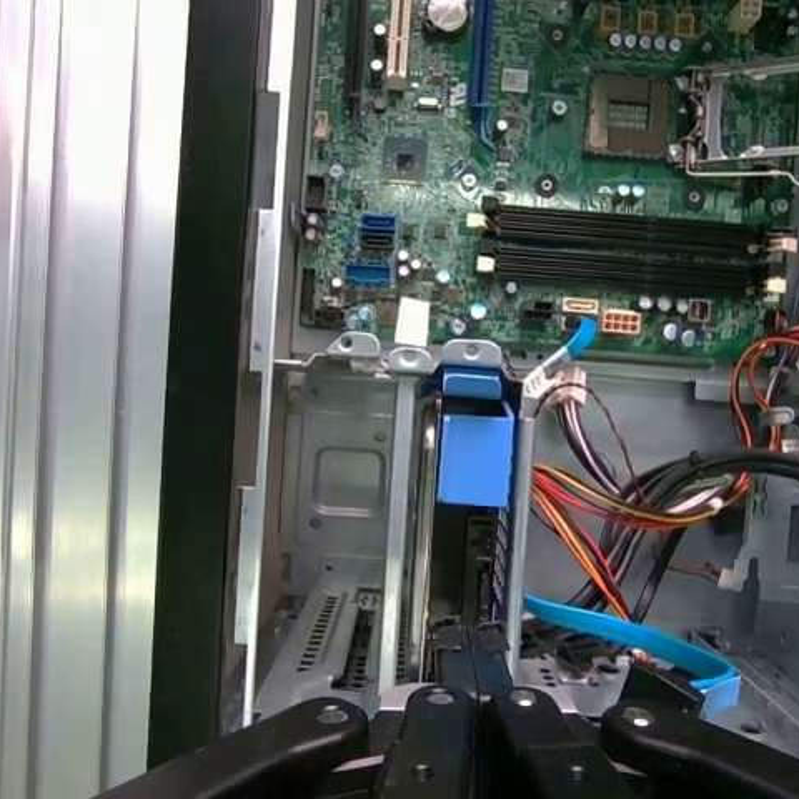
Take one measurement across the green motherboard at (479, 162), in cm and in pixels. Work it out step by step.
True span ~ 24.0 cm
Opposite edges: (308, 152), (788, 182)
Span in pixels = sqrt((788 - 308)**2 + (182 - 152)**2) = 481 px
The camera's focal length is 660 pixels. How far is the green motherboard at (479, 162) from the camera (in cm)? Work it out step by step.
Depth = focal length * true span / span in pixels = 660 * 24.0 / 481 = 32.9 cm
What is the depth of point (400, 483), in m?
0.196
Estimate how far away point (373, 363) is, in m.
0.202
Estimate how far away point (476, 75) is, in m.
0.323
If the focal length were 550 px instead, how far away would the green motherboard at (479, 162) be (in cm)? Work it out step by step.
Depth = focal length * true span / span in pixels = 550 * 24.0 / 481 = 27.4 cm
